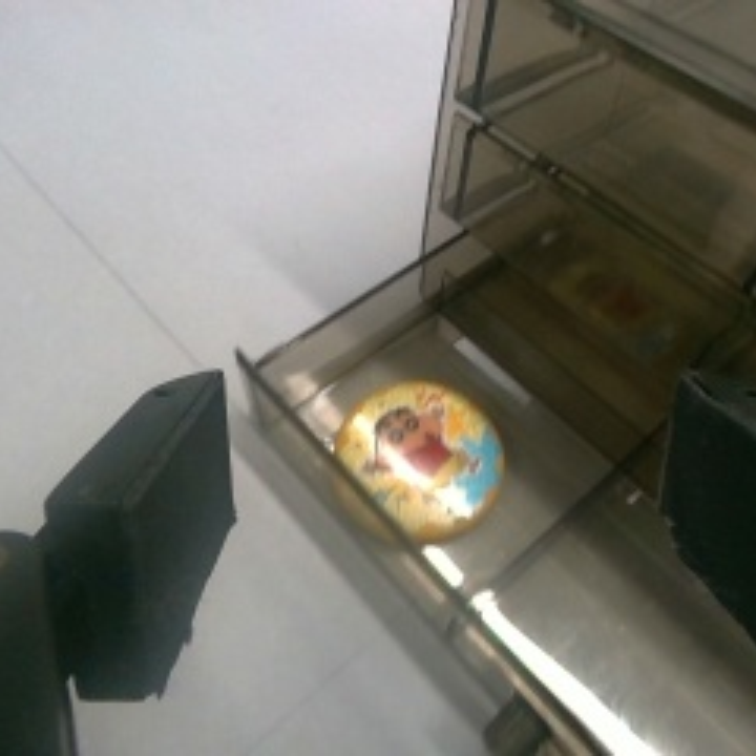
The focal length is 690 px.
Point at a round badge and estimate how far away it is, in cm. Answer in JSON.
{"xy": [417, 445], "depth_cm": 17.5}
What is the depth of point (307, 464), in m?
0.18
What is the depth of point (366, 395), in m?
0.19
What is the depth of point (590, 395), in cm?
19.2
